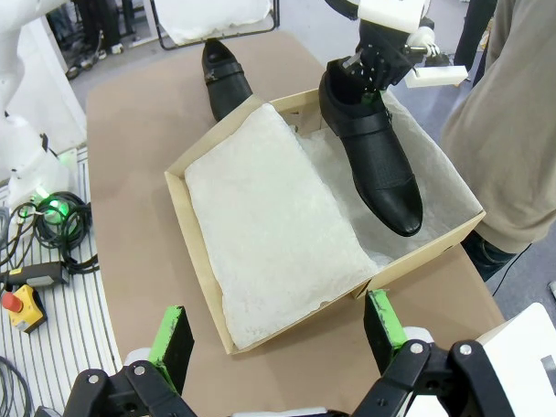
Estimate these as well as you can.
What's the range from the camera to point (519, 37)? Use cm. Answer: 38.3 cm
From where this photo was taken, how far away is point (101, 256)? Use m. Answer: 0.521 m
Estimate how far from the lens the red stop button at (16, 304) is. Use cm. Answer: 51.8 cm
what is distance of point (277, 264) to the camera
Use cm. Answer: 44.6 cm
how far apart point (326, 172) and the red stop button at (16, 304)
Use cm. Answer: 69.6 cm
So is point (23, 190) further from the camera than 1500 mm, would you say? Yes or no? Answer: No
